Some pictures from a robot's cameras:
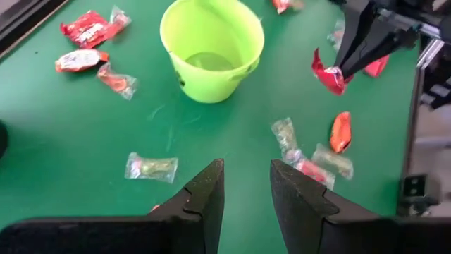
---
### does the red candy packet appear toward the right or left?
right

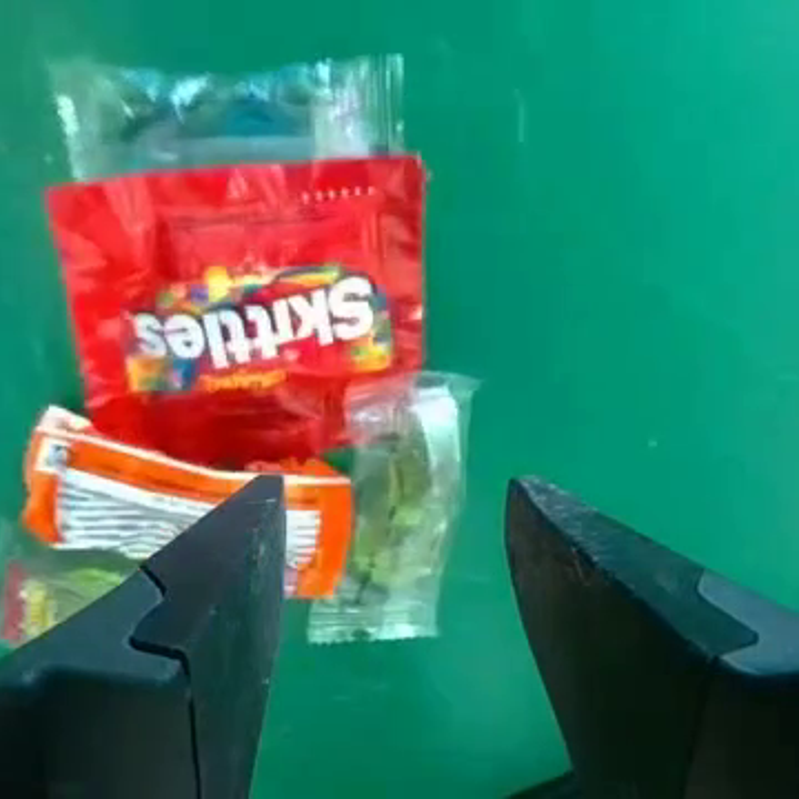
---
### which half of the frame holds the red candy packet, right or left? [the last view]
left

